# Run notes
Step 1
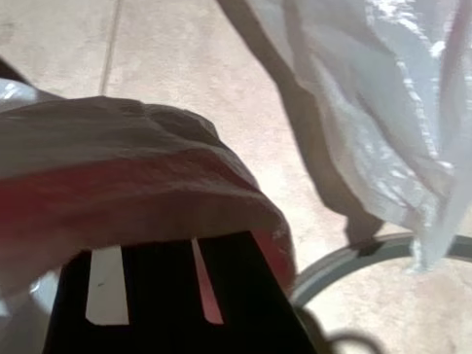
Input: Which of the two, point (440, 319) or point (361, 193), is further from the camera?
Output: That would be point (440, 319).
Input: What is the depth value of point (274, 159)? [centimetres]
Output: The camera is 41.5 cm from point (274, 159).
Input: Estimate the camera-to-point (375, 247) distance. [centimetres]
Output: It's roughly 41.9 cm from the lens.
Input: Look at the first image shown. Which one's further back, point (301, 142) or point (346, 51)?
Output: Looks like point (301, 142).
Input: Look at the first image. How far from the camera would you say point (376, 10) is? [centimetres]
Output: I'd estimate 29.1 cm.
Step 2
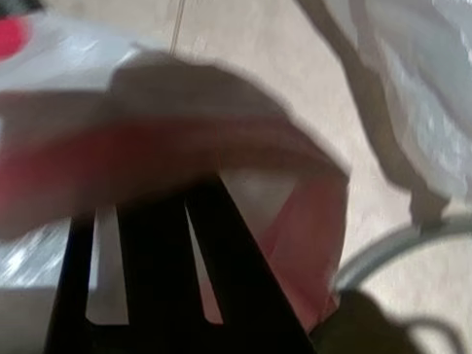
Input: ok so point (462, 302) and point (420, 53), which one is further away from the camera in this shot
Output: I think point (462, 302).
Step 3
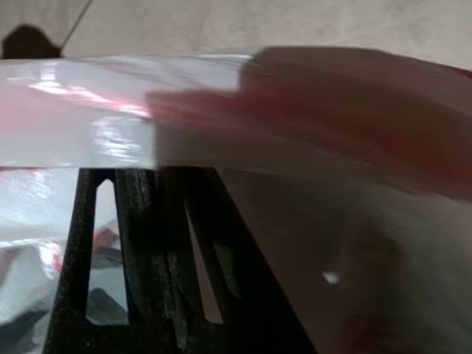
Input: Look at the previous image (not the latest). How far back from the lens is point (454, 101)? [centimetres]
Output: I'd say 31.1 cm.
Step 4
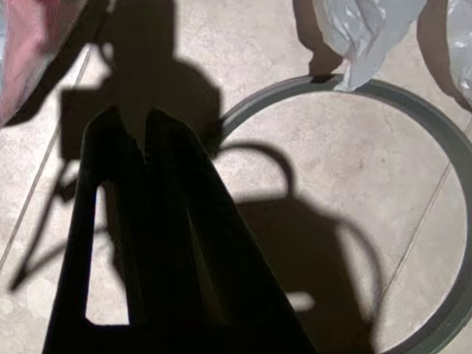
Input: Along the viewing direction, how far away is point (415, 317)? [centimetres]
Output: 56.5 cm from the camera.
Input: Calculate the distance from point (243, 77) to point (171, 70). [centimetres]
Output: I get 5.7 cm.
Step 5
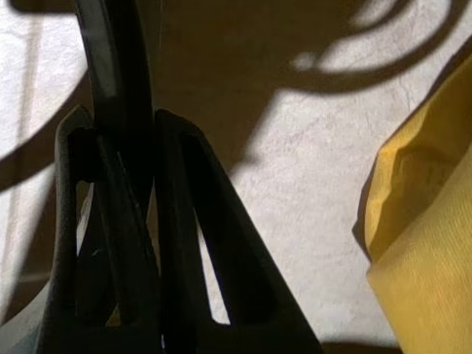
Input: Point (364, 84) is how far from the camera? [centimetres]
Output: Roughly 26.6 cm.
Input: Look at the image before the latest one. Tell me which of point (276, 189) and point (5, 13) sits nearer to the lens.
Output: Point (5, 13) is closer.
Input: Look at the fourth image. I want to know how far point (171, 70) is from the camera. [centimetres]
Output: Approximately 50.7 cm.
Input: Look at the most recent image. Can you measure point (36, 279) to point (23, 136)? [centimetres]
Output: I'd say 8.8 cm.
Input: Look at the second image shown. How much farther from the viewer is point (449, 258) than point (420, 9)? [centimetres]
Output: Around 11.8 cm deeper.
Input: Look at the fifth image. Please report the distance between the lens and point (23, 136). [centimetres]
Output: Maybe 24.7 cm.
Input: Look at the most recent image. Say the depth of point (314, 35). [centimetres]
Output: Depth: 24.7 cm.
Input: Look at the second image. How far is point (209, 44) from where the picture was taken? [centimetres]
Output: Roughly 42.9 cm from the viewpoint.
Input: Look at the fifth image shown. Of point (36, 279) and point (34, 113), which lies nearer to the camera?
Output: point (34, 113)
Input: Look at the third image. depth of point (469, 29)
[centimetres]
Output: 42.5 cm.
